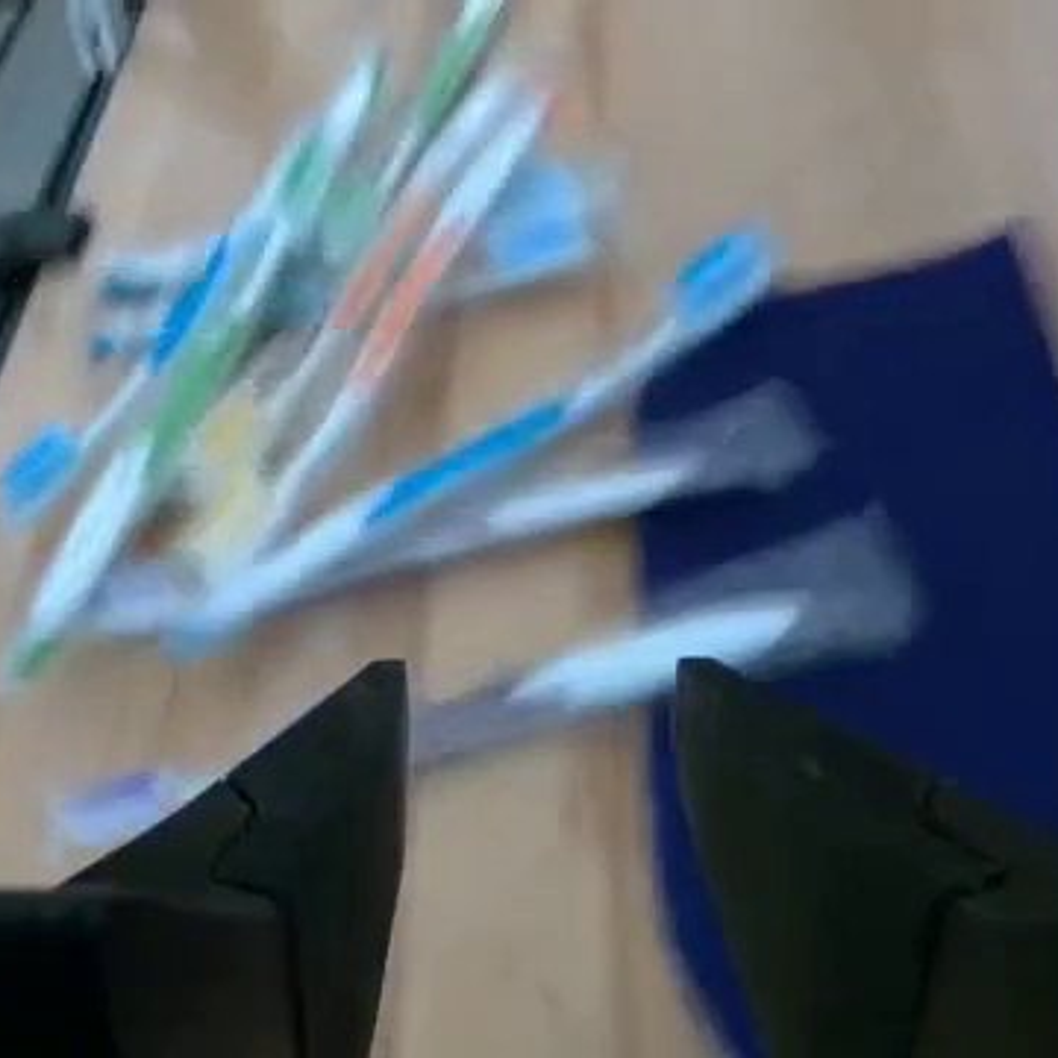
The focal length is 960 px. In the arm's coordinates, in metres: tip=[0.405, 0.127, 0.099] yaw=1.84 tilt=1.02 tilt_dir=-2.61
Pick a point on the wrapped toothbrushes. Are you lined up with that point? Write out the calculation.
Wrapped toothbrushes: at (386, 357)
Spot straight below the gripper: (692, 896)
Offset right in the image ≈ -0.058 m
Offset up in the image ≈ 0.140 m
Image right, in the arm's axes = (cos(yaw), sin(yaw)) = (cos(1.84), sin(1.84)) = (-0.266, 0.964)
Image up, in the arm's axes = (-sin(yaw), cos(yaw)) = (-0.964, -0.266)
Move = offset right · image right + offset up · image up = -0.058 · (-0.266, 0.964) + 0.140 · (-0.964, -0.266) = (-0.120, -0.093) m
New position = tip + move = (0.405, 0.127) + (-0.120, -0.093) = (0.285, 0.034) m
Length of the move = √((-0.120)² + (-0.093)²) = 0.152 m
Lined up (within 0.02 m)? 0.152 ≥ 0.02, so no
